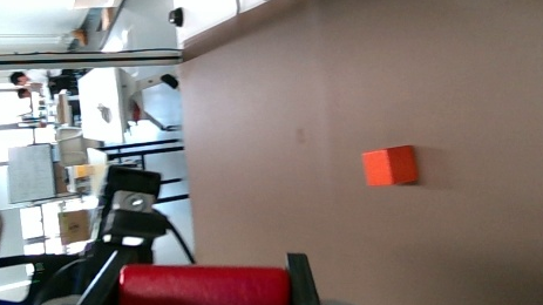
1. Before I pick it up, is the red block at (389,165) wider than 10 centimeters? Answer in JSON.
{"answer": false}
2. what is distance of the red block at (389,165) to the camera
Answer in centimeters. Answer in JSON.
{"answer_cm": 60.6}
